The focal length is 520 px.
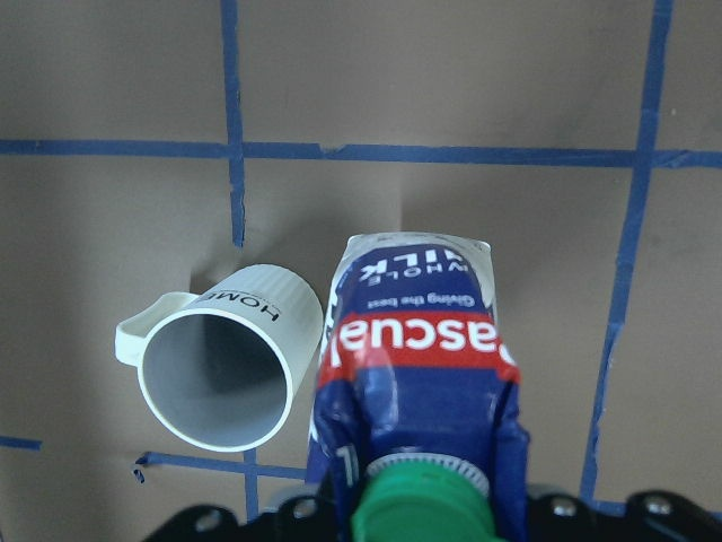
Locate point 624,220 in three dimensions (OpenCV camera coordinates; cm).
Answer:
(15.2, -2.8, 31.0)

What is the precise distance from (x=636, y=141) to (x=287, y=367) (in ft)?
0.76

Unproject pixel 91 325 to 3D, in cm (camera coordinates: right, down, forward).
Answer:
(-20.3, 4.3, 38.3)

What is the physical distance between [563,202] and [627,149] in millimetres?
45

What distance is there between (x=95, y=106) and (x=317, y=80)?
14.8 centimetres

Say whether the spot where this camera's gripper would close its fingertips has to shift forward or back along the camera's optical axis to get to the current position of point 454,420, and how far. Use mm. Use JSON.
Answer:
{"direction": "back", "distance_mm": 43}

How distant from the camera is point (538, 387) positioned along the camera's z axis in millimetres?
347

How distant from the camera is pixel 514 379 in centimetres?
12.3

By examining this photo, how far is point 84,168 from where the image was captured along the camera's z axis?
0.35 m

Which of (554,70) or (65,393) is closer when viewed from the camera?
(554,70)

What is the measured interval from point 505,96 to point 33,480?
0.47 meters

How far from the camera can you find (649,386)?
1.103ft

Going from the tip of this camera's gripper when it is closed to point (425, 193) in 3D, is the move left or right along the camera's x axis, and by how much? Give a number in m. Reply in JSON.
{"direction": "right", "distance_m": 0.025}

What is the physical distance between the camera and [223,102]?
1.062 feet

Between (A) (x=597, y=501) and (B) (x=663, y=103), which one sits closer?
(B) (x=663, y=103)

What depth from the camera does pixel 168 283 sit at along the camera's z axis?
36.5 cm

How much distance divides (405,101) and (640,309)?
0.633 feet

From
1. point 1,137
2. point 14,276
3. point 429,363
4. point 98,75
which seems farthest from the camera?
point 14,276

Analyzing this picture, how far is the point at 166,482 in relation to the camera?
414 mm

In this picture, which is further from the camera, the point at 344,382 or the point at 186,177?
the point at 186,177

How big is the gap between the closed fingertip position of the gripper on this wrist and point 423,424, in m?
0.05

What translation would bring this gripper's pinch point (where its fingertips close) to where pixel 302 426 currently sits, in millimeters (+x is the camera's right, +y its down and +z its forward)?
(-59, 57, 224)

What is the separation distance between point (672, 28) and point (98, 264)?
1.268 feet

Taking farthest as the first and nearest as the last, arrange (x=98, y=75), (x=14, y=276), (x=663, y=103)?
(x=14, y=276), (x=98, y=75), (x=663, y=103)

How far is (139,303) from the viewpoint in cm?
37.2

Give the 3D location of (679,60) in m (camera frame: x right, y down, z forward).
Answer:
(0.170, -0.113, 0.282)

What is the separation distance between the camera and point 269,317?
27.5cm
